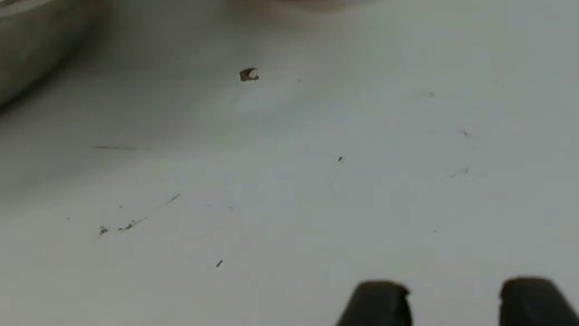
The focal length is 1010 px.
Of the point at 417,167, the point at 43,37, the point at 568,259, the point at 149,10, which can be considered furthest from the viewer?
the point at 149,10

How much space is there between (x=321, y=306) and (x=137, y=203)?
0.291 ft

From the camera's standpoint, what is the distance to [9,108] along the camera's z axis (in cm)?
43.8

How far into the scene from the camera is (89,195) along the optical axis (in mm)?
387

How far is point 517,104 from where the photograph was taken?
0.394 m

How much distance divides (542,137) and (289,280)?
0.371ft

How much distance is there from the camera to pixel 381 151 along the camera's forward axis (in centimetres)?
38.3

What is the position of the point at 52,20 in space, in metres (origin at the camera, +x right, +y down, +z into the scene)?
(-0.091, -0.056, 0.404)

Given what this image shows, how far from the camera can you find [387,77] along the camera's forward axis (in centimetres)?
42.1

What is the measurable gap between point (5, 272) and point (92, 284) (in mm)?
33

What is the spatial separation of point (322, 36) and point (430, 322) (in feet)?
0.570

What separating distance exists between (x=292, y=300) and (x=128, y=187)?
89 millimetres

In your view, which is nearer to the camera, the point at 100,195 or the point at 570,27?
the point at 100,195

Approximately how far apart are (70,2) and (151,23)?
0.243ft

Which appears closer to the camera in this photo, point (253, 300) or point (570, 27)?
point (253, 300)

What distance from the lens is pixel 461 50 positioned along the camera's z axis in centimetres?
42.8

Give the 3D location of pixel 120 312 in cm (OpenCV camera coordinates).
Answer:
(-5.4, 4.8, 34.0)

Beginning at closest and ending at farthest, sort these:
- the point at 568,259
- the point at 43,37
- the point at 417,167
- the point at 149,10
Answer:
the point at 568,259 < the point at 417,167 < the point at 43,37 < the point at 149,10

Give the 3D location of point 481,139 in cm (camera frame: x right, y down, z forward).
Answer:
(7.3, -0.9, 38.1)

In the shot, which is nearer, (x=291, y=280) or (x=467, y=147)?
(x=291, y=280)

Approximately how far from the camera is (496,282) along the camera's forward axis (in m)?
0.325

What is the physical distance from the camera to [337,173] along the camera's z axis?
14.87 inches

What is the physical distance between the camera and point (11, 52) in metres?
0.399
